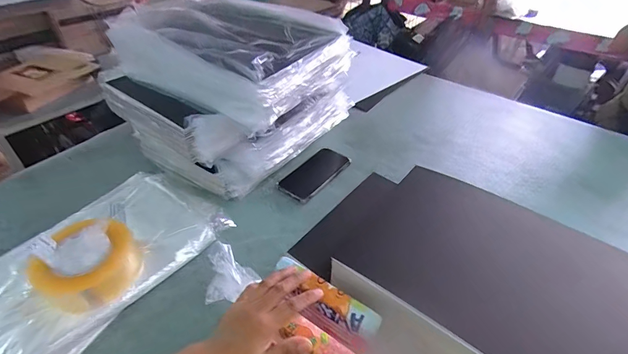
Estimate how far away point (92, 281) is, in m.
0.490
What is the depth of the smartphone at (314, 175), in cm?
75.1
